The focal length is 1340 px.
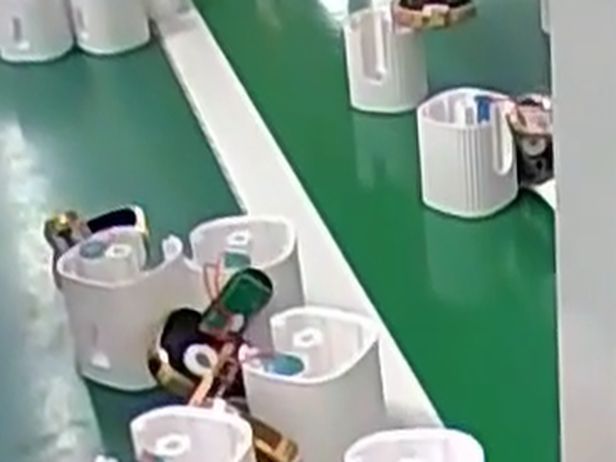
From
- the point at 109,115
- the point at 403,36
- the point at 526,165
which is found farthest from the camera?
the point at 109,115

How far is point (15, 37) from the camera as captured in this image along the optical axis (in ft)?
3.937

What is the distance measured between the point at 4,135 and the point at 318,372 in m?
0.747

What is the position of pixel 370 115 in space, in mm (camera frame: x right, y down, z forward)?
(47, -88, 1023)

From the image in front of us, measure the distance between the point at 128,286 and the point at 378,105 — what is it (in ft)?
1.222

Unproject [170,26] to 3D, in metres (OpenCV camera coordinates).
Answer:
(-0.124, -0.187, 1.256)

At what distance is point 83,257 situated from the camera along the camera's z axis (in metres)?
0.700

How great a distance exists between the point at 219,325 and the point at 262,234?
64 mm

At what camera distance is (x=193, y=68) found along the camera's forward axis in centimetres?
116.1

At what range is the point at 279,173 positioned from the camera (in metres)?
0.994

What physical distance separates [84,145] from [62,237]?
0.495 m

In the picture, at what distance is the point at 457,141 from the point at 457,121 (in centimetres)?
1.3

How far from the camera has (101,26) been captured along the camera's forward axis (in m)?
1.194

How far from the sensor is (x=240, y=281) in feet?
2.187

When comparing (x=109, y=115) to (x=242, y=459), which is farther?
(x=109, y=115)

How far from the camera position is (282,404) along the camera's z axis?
1.944 ft

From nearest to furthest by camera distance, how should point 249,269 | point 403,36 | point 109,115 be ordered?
point 249,269
point 403,36
point 109,115

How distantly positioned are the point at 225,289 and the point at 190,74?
1.680 feet

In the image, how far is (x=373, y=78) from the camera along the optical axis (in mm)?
1011

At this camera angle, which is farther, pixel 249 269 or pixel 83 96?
pixel 83 96

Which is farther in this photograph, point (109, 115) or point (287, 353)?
point (109, 115)

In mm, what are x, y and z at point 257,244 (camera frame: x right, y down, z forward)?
(-25, 7, 710)

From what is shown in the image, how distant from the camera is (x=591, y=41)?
1223 mm
